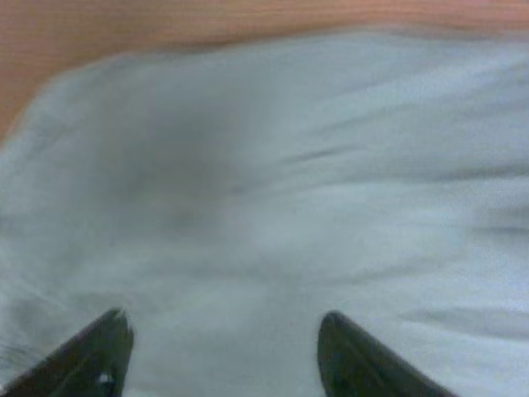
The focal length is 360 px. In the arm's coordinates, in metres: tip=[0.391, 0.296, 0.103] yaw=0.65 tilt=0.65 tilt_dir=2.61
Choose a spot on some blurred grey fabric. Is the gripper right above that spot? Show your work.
Blurred grey fabric: at (237, 189)
Going straight down, the gripper lands at: (279, 291)
Offset right in the picture ≈ -0.024 m
Offset up in the picture ≈ 0.060 m
Picture right, in the arm's axes = (cos(yaw), sin(yaw)) = (cos(0.65), sin(0.65)) = (0.796, 0.605)
Picture up, in the arm's axes = (-sin(yaw), cos(yaw)) = (-0.605, 0.796)
Move = offset right · picture right + offset up · picture up = -0.024 · (0.796, 0.605) + 0.060 · (-0.605, 0.796) = (-0.055, 0.033) m
New position = tip + move = (0.391, 0.296) + (-0.055, 0.033) = (0.336, 0.329) m
Length of the move = √((-0.055)² + 0.033²) = 0.064 m
Lined up (within 0.02 m)? 0.064 ≥ 0.02, so no
